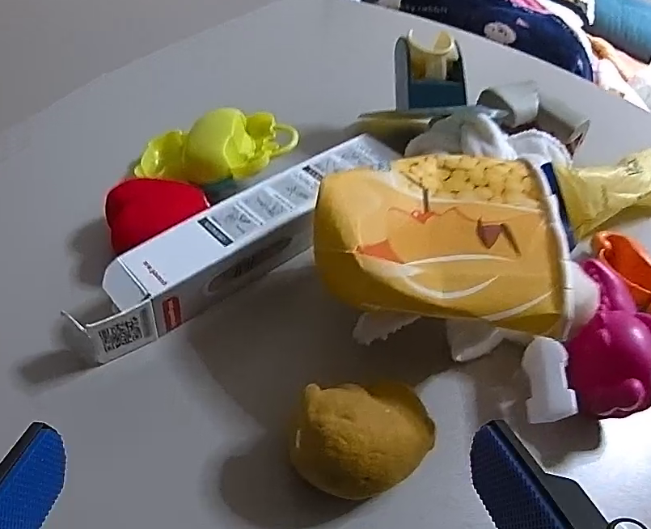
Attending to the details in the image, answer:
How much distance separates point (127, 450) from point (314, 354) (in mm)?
77

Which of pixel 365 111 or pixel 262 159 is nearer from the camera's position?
pixel 262 159

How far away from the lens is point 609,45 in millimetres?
1430

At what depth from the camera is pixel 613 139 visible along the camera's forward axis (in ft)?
1.17

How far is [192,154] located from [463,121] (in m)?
0.13

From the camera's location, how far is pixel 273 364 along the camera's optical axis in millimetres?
181

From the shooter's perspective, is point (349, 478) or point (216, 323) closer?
point (349, 478)

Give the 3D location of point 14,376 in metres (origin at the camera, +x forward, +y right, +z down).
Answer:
(0.161, -0.119, 0.042)

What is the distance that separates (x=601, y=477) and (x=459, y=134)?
16.4 cm

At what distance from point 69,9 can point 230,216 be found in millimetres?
228

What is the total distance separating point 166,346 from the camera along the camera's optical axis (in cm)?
18.0

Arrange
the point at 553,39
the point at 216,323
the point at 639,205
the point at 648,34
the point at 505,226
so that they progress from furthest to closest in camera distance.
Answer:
1. the point at 648,34
2. the point at 553,39
3. the point at 639,205
4. the point at 216,323
5. the point at 505,226

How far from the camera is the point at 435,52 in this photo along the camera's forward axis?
255 millimetres

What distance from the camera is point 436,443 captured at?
164 millimetres

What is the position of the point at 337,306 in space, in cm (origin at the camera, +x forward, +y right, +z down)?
(20.4, 0.5, 1.7)

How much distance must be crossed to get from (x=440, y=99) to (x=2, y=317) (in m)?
0.24

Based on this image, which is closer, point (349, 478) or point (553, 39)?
point (349, 478)

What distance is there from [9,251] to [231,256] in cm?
11.8

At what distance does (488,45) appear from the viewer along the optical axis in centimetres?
46.2

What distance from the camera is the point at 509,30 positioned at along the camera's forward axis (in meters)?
0.60

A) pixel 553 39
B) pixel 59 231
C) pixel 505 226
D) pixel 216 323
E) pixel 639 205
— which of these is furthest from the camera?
pixel 553 39

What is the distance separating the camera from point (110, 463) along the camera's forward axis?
0.476 feet

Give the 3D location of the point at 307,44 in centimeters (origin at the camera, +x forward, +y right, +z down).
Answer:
(40.4, -1.2, -19.2)
